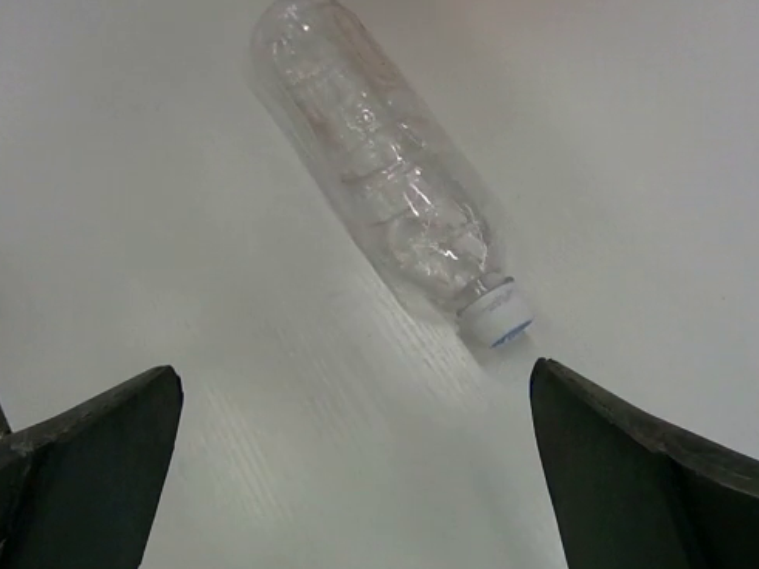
Want the white cap at column 498, row 316 farther from the image centre? Push it from which side, left or right? Answer: left
Which of the bottle at column 394, row 178 or the white cap at column 498, row 316 would be the wrong answer to 'which is bigger in real life?' Answer: the white cap
Which side of the image centre has room free of the white cap at column 498, row 316, right or left? Answer: left
